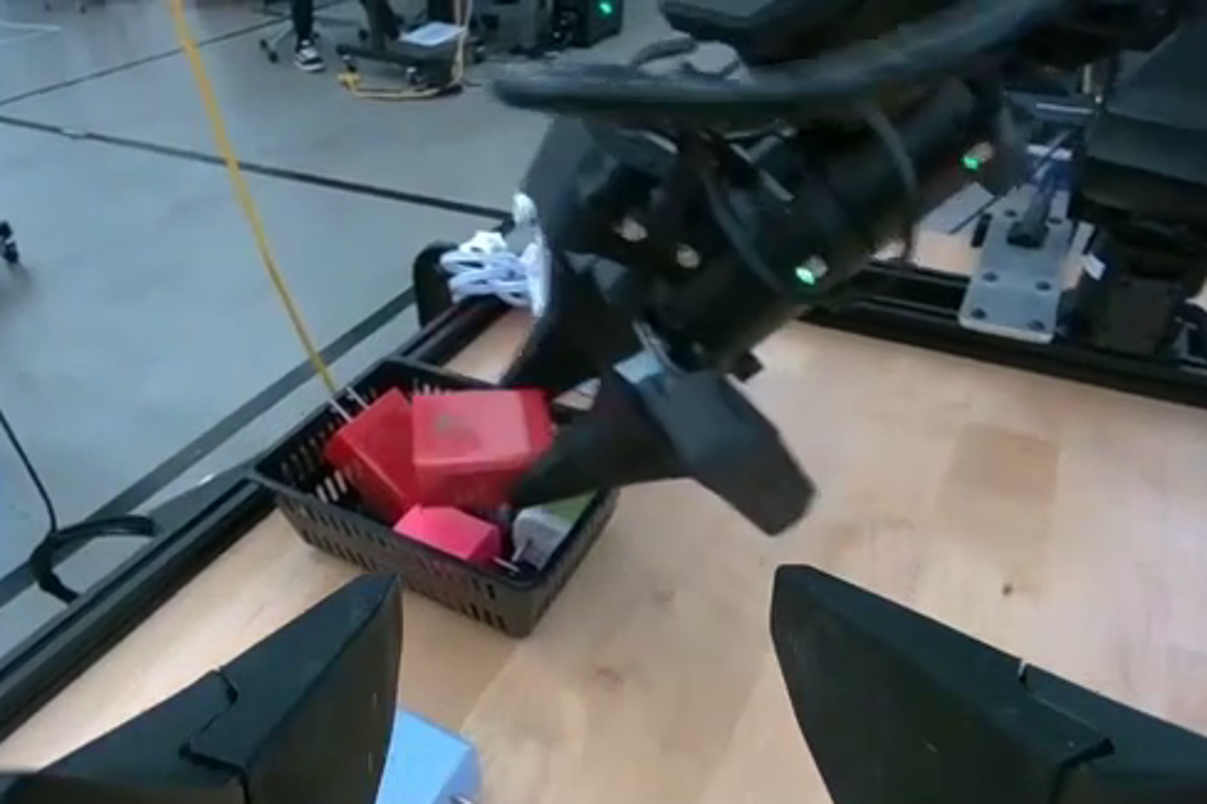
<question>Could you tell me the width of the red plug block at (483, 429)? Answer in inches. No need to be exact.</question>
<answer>The true width of the red plug block at (483, 429) is 2 inches.</answer>
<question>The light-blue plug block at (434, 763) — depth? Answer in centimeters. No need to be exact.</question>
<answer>The estimated depth of the light-blue plug block at (434, 763) from the camera is 28 centimeters.</answer>
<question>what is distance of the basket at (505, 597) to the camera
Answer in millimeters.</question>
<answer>Seen from the camera, the basket at (505, 597) lies at a depth of 328 millimeters.</answer>
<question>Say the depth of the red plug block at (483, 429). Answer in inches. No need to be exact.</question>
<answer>The red plug block at (483, 429) has a depth from the camera of 13 inches.</answer>
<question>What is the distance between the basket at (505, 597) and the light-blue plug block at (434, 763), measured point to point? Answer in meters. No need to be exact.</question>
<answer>Measured point to point, the basket at (505, 597) and the light-blue plug block at (434, 763) are 0.07 meters apart.</answer>
